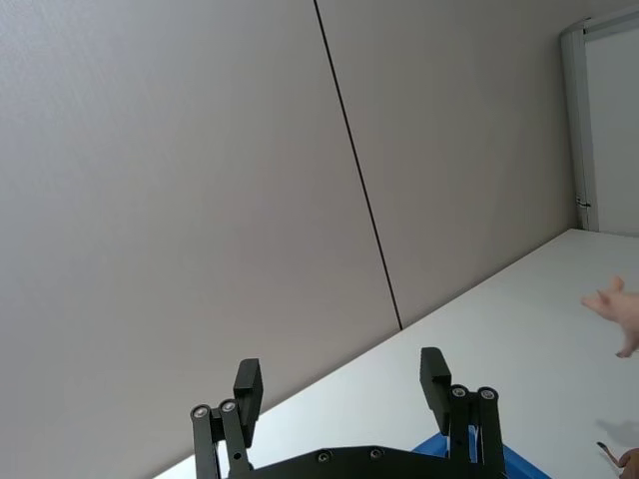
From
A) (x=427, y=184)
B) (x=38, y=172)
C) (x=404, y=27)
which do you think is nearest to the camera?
(x=38, y=172)

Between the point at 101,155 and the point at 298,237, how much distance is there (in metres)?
0.242

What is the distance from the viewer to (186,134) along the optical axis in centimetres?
43.5

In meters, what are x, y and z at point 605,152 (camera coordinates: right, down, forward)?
(0.477, -0.137, 0.653)

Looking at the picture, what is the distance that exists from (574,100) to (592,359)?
45.5 cm

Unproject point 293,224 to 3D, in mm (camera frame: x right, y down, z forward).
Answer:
(-36, -12, 508)

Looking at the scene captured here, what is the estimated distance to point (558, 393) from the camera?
414 mm

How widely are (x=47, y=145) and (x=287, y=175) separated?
0.252 meters

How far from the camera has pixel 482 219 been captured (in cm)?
65.5

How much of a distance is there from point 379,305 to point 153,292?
317mm

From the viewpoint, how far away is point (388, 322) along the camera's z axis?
602 mm

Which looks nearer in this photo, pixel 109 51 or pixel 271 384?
pixel 109 51

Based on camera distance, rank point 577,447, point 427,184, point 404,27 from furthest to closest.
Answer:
point 427,184
point 404,27
point 577,447

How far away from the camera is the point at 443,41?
1.855 feet

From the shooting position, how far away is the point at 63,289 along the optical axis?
40.4 centimetres

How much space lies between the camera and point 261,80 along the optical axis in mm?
464

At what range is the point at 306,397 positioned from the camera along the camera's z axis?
51.8 centimetres

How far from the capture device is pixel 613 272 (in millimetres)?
584

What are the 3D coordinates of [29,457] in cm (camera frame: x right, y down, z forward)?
(-30.6, 23.5, 40.9)

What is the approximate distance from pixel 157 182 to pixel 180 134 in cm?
5.9

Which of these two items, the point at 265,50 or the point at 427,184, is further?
the point at 427,184

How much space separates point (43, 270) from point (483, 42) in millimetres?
656

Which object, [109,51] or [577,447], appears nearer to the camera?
[577,447]
